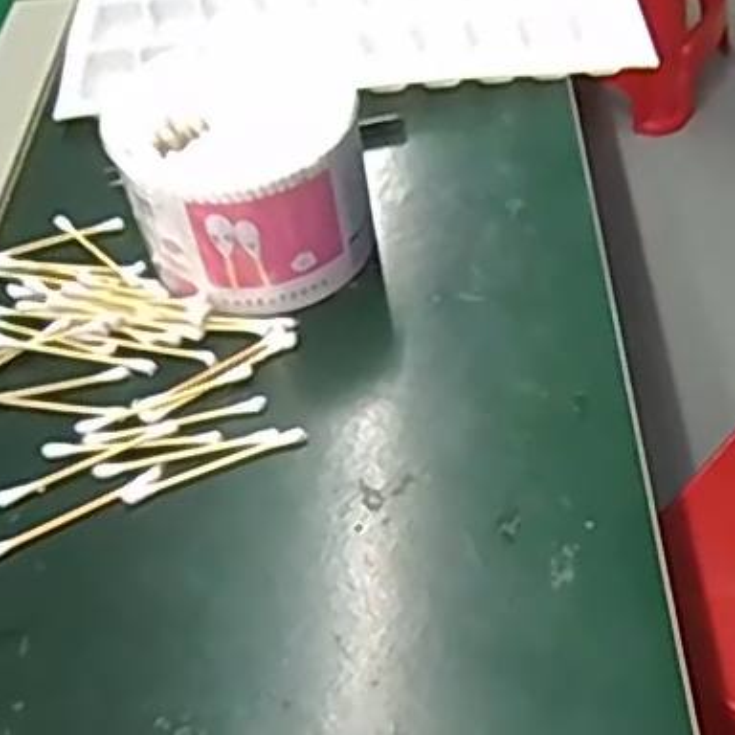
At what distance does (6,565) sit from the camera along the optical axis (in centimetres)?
43.2

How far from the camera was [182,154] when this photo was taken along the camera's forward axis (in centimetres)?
48.2

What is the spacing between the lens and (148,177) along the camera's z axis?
0.48 meters

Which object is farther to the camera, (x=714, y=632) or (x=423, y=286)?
(x=714, y=632)

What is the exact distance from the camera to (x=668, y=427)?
1.47 meters

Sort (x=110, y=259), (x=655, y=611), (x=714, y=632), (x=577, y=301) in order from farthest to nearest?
(x=714, y=632)
(x=110, y=259)
(x=577, y=301)
(x=655, y=611)

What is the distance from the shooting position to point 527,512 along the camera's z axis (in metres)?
0.42

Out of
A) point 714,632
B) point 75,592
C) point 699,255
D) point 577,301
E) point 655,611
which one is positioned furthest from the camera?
point 699,255

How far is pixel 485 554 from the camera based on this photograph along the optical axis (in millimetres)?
406

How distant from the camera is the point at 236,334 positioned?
1.646 ft

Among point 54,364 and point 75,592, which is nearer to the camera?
point 75,592

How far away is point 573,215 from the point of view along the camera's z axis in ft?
1.75

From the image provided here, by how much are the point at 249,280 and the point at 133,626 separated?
16.6 cm

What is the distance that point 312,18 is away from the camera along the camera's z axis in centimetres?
66.8

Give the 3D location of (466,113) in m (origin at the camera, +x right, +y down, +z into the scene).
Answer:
(0.056, -0.140, 0.609)

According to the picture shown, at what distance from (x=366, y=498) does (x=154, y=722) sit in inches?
4.43

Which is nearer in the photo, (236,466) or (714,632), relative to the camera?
(236,466)

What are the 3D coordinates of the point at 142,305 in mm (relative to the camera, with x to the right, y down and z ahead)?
(-99, -27, 516)

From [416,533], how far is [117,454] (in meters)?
0.13

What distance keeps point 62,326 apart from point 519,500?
0.740 ft

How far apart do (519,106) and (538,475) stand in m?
0.26

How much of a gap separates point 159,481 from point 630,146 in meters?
1.53

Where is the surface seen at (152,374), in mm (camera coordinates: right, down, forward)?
(-91, 4, 492)
